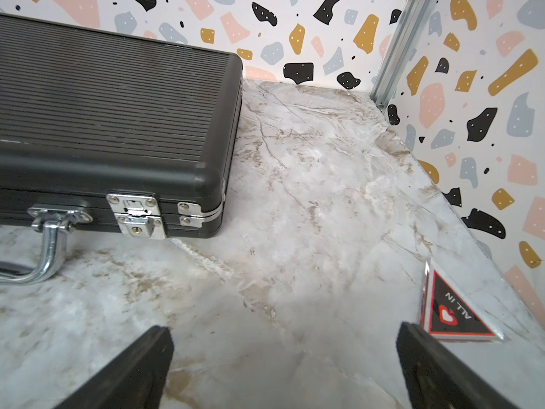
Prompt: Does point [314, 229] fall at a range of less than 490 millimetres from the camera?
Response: Yep

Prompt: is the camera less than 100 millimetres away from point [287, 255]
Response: Nope

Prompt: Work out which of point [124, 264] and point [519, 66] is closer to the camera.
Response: Point [124, 264]

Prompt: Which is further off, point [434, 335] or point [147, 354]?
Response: Point [434, 335]

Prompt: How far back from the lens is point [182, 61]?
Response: 242 millimetres

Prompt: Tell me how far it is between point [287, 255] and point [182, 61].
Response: 204 millimetres

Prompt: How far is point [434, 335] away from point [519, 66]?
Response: 291 millimetres

